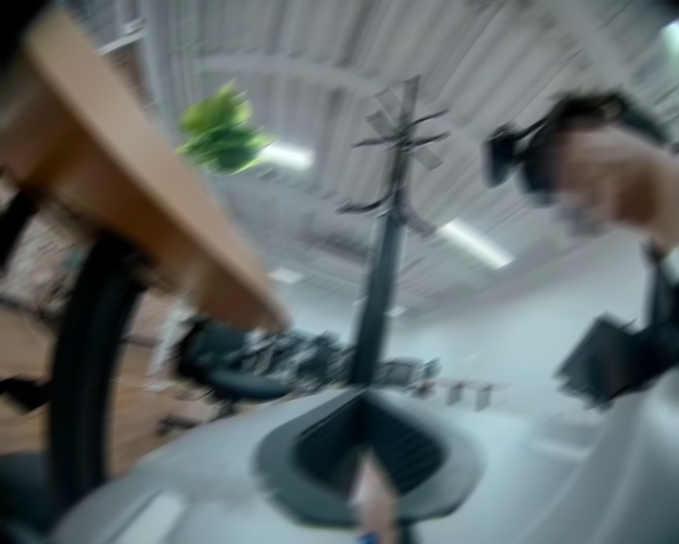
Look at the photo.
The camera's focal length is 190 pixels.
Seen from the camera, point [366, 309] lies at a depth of 0.27 meters.
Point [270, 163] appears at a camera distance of 2.56 meters.
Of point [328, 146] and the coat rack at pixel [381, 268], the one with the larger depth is point [328, 146].
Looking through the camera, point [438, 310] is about 4.25 meters away.
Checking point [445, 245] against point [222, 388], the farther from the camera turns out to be point [445, 245].
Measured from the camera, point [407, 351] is 4.82 meters away.
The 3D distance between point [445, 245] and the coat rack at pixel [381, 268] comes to 3.26 meters.
